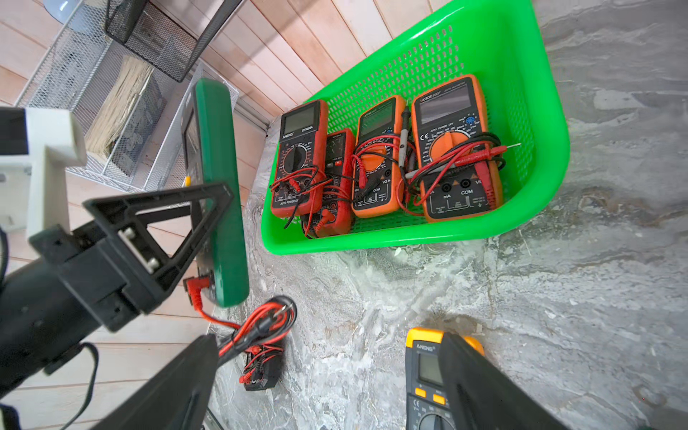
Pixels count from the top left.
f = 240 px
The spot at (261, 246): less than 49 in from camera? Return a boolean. True
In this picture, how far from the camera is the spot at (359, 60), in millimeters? 543 mm
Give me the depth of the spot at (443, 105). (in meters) 0.303 m
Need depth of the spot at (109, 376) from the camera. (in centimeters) 54.4 cm
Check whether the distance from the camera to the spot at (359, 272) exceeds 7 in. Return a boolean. True
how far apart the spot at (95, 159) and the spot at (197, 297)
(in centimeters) 44.3 cm
